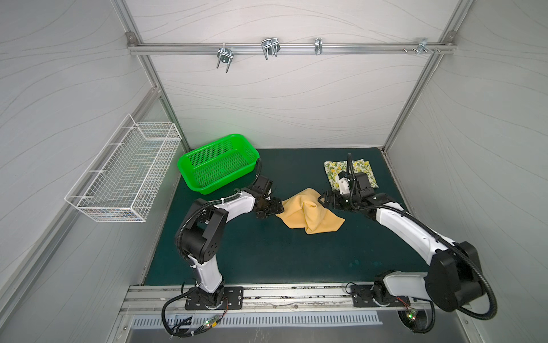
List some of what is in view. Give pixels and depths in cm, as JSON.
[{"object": "white vent strip", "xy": [363, 318], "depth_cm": 71.7}, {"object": "front aluminium base rail", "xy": [278, 300], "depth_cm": 75.5}, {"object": "white wire basket", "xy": [137, 158], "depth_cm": 76.5}]
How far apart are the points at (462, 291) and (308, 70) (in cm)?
86.6
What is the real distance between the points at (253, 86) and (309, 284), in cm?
86.3
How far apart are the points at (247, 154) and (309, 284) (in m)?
0.707
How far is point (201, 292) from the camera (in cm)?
64.3
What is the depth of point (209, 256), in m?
0.493
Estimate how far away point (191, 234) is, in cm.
49.4
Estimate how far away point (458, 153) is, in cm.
78.5
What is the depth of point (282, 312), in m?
0.726
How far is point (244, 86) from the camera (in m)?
0.965
